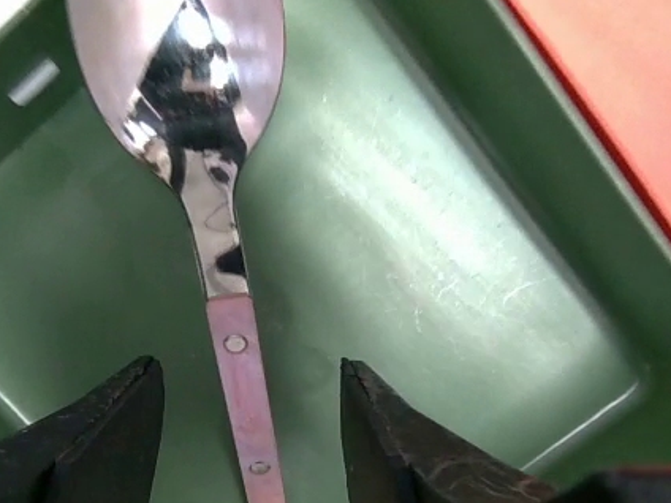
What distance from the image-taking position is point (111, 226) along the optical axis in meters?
0.19

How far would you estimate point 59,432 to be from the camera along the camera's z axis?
0.09 m

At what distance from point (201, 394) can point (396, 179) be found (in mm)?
94

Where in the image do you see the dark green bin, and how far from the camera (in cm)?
(458, 250), 20.2 cm

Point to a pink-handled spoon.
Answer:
(201, 187)

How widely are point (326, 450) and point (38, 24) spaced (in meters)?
0.15

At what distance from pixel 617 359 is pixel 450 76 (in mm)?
107

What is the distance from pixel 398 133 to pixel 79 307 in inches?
4.53

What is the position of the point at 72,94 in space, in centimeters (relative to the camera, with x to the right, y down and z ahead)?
(-7.9, -4.7, 18.3)

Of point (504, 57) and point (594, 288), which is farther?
point (594, 288)

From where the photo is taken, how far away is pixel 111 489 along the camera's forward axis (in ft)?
0.32

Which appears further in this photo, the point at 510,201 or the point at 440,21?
the point at 510,201

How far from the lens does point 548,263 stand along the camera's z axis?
8.09 inches

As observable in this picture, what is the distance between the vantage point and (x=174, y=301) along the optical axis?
19.6 centimetres

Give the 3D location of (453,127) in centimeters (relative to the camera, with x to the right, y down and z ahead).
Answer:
(3.5, -3.8, 19.8)

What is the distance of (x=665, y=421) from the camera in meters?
0.20

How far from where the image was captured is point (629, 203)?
14.6 centimetres

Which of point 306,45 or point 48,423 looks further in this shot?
point 306,45

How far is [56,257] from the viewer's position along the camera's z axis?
0.628ft
